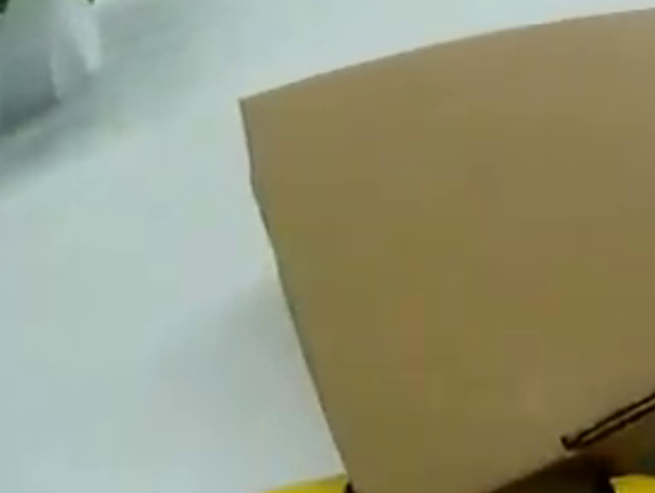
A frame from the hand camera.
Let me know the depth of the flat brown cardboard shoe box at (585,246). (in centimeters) approx. 10.8cm
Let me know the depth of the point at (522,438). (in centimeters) approx. 8.5cm
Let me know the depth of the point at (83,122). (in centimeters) approx. 40.8cm
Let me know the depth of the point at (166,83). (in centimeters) approx. 41.1cm
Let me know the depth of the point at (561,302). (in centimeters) approx. 10.1cm
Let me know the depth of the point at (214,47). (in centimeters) approx. 43.9cm
